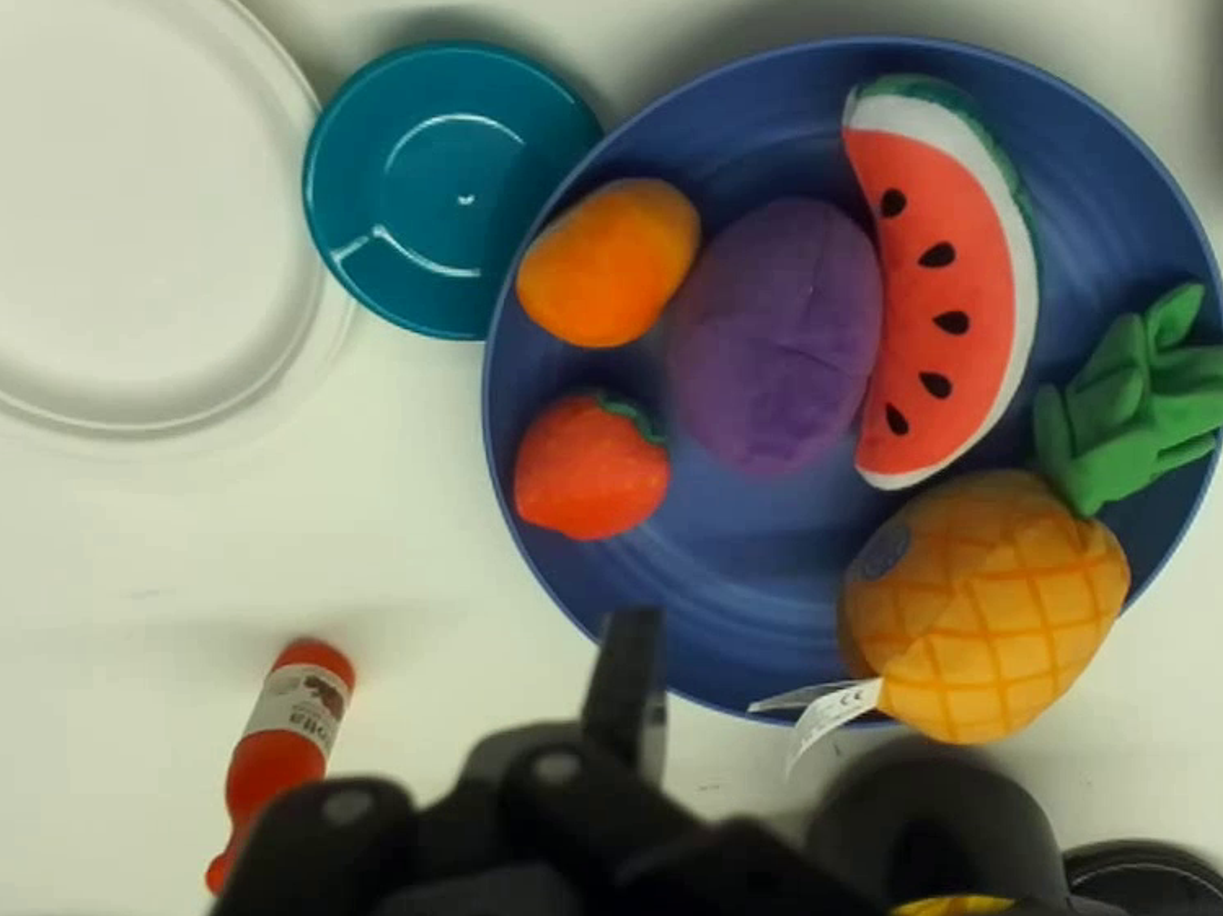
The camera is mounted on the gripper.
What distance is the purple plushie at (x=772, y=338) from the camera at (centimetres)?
35.4 centimetres
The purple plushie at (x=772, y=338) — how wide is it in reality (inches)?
2.5 inches
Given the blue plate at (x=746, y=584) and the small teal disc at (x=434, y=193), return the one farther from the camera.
the blue plate
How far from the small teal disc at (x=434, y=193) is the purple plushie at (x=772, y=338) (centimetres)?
12.6 centimetres
